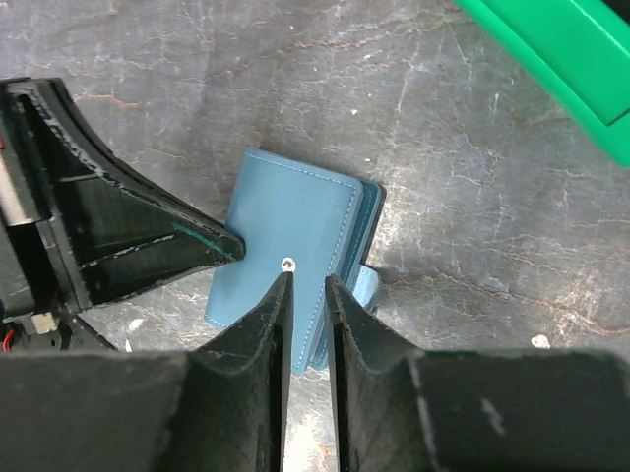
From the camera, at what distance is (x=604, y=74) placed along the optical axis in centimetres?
11.5

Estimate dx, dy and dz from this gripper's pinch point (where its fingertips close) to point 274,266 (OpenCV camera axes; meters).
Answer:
(-0.019, -0.002, 0.055)

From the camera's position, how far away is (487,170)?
16.8 cm

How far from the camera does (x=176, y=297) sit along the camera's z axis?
26.5cm

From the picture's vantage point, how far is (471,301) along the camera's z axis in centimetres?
17.4

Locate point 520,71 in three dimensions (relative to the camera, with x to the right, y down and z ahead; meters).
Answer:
(0.087, -0.070, 0.160)

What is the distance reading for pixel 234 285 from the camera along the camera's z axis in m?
0.217

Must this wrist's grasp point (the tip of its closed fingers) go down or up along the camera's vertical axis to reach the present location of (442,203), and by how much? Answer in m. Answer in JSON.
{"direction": "up", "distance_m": 0.033}

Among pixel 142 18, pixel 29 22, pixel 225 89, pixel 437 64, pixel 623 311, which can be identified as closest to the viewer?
pixel 623 311

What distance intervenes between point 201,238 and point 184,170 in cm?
7.5

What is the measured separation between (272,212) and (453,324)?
0.104m

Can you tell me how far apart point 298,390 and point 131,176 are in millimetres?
146

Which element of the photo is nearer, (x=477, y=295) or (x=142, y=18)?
(x=477, y=295)

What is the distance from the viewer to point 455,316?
0.582ft

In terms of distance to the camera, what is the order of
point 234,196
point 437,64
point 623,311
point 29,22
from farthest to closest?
point 29,22, point 234,196, point 437,64, point 623,311

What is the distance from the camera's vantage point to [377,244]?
0.194 m

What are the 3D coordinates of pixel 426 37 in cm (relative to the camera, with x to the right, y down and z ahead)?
(5.3, -9.3, 17.7)

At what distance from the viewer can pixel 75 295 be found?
0.171m

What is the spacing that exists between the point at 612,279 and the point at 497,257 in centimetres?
4.2

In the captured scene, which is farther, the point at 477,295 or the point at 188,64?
the point at 188,64

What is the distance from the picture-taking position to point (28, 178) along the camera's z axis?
0.469ft

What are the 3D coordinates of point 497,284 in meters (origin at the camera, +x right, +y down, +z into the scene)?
(0.081, 0.021, 0.168)

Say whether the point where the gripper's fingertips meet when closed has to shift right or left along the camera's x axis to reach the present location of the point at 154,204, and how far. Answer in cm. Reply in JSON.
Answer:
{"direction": "left", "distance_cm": 7.3}

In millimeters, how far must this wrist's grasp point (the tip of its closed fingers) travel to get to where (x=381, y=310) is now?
58

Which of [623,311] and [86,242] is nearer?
[623,311]

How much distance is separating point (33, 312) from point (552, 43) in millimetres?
214
